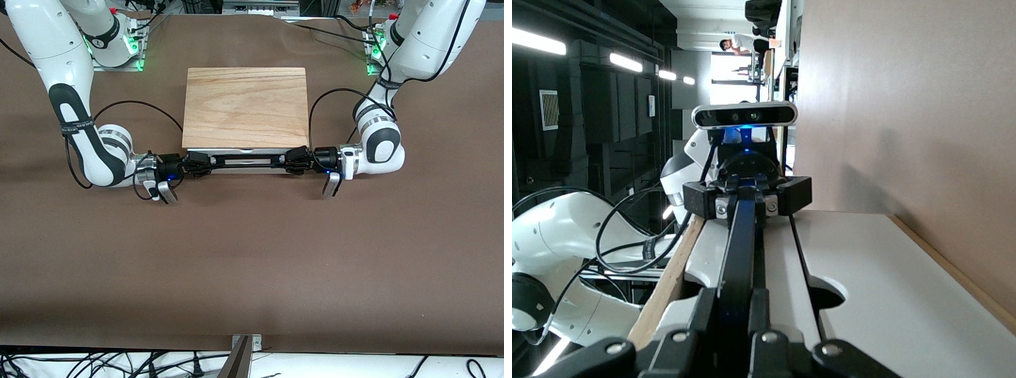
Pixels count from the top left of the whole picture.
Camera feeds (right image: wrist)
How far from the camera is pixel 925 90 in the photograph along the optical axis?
0.32 m

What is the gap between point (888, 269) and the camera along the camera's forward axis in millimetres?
249

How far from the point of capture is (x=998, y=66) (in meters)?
0.22

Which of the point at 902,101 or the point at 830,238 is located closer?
the point at 830,238

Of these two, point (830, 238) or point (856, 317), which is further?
point (830, 238)

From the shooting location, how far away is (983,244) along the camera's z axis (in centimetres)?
23.5

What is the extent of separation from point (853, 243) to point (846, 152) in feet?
1.06

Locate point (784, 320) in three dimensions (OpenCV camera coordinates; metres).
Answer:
(0.010, 0.066, 0.183)

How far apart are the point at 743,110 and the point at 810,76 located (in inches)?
29.28

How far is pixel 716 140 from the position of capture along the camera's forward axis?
37.5 cm

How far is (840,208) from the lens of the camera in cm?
62.5

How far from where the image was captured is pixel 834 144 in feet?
2.27

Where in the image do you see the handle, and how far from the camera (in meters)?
[737,251], 0.179 meters

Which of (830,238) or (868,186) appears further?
(868,186)

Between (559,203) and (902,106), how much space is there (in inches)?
20.22

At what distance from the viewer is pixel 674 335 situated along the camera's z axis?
12.0 cm

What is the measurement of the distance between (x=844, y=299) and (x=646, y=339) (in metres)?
0.11

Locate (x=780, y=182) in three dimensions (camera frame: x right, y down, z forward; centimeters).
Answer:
(1.5, -0.6, 33.5)
